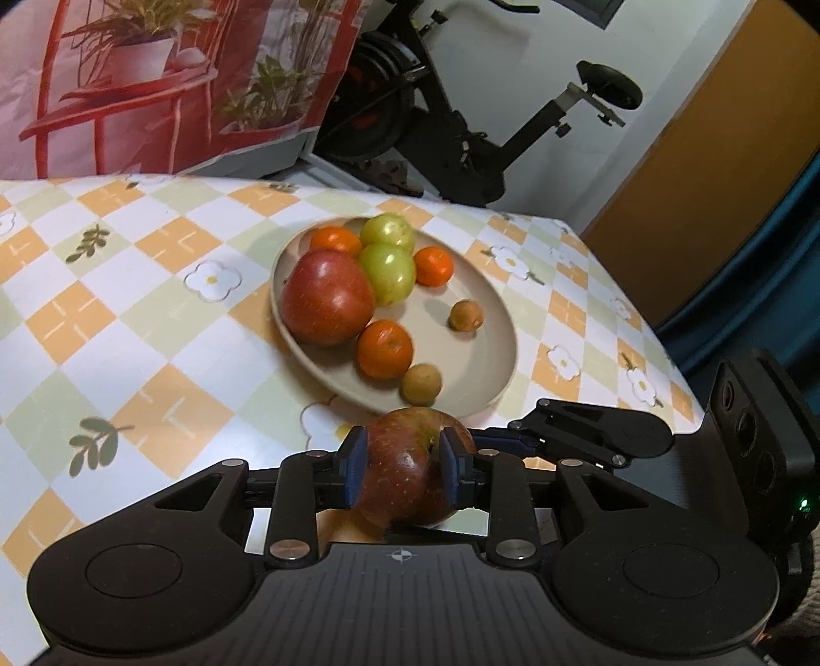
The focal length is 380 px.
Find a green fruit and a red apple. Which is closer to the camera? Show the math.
Green fruit: pixel (388, 267), depth: about 26.8 cm
Red apple: pixel (328, 302), depth: about 21.6 cm
Compare the depths: 21.6 < 26.8
Closer: red apple
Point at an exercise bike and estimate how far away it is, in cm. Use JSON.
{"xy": [374, 114], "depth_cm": 111.5}
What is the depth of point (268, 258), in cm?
28.9
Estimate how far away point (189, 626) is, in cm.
3.6
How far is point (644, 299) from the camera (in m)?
0.828
